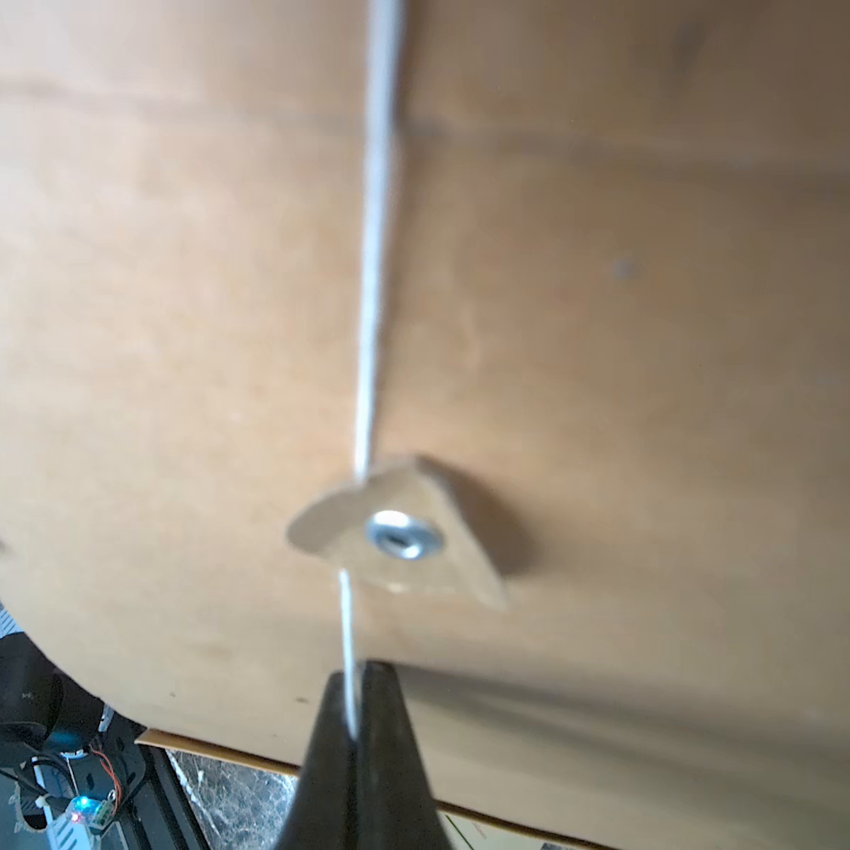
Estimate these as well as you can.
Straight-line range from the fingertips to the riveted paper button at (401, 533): 5 cm.
